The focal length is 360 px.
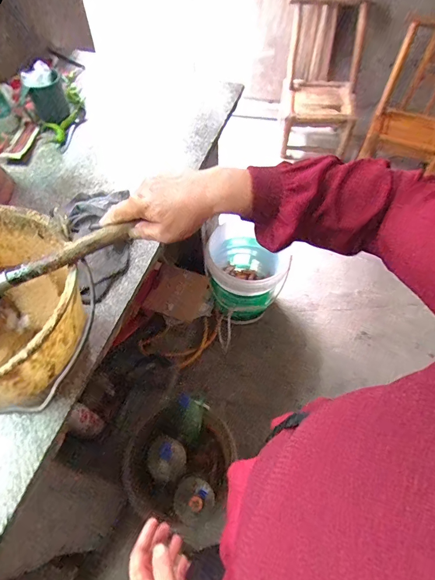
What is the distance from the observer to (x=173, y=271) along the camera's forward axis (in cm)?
131.1

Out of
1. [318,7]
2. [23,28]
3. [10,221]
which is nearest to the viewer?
[10,221]

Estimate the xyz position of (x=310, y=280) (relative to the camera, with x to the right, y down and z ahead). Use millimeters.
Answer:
(404, -42, 1570)

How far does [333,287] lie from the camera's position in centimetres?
156.5

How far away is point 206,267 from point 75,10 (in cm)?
88.7

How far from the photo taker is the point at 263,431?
130.4cm

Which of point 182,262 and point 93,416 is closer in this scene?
point 93,416

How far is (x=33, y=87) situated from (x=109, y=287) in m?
0.511

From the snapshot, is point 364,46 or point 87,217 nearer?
point 87,217

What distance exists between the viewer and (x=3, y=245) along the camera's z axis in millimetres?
548

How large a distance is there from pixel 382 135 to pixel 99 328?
5.388 feet

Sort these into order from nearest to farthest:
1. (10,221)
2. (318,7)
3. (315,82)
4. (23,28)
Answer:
(10,221), (23,28), (318,7), (315,82)

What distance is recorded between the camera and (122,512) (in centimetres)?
102.6

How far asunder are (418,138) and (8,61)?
64.57 inches

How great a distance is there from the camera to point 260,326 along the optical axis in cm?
149.9

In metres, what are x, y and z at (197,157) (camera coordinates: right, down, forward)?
(-0.046, -0.303, 0.829)

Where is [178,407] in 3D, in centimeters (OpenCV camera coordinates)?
(-12.7, 37.9, 116.6)

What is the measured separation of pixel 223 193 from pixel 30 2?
3.573ft

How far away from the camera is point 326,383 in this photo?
1394mm

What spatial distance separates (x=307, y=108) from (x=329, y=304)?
1.091 metres

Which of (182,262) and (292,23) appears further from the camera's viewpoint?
(292,23)

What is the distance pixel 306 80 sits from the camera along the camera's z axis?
6.203 feet

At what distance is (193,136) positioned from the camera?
88.2 centimetres
